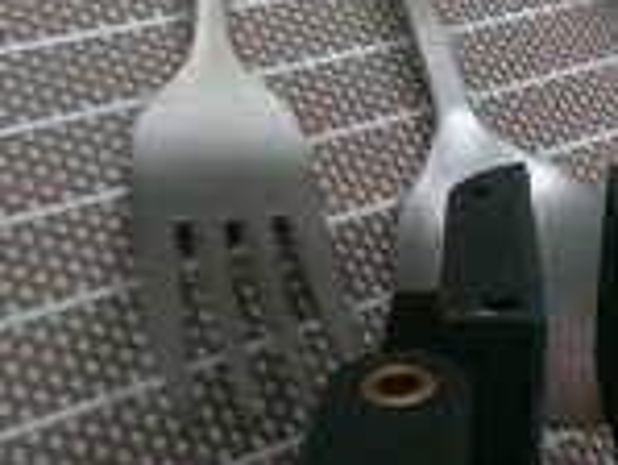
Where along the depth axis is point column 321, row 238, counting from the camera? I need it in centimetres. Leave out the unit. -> 12.2
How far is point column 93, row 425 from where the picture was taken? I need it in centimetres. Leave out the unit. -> 10.8
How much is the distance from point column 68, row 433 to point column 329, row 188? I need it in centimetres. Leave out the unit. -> 4.5
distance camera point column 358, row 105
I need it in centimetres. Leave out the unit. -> 13.3
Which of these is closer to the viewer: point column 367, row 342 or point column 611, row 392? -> point column 611, row 392
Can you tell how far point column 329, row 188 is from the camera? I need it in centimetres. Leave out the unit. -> 12.6
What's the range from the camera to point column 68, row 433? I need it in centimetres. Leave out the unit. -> 10.8
